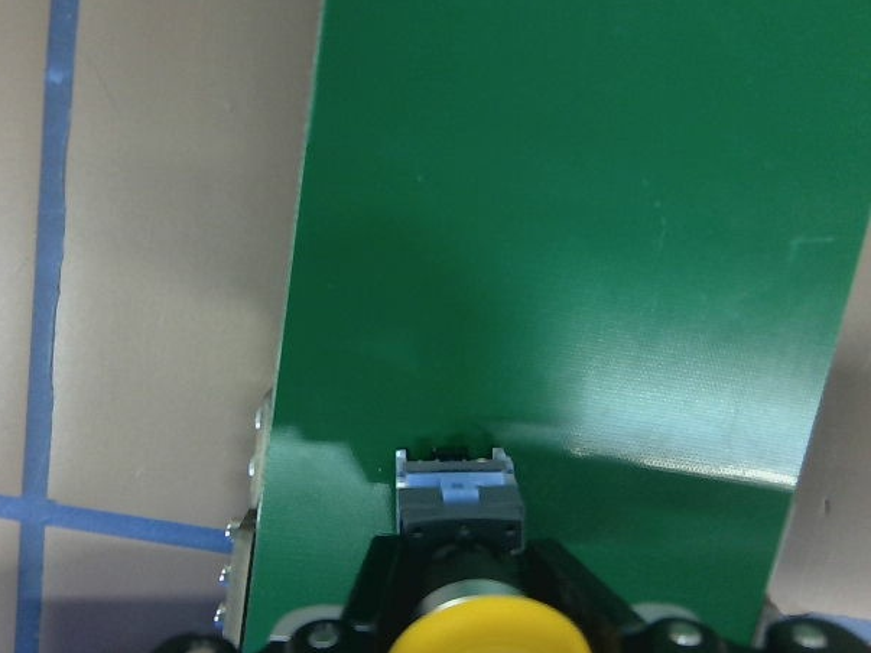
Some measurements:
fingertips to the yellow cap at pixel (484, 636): 46 millimetres
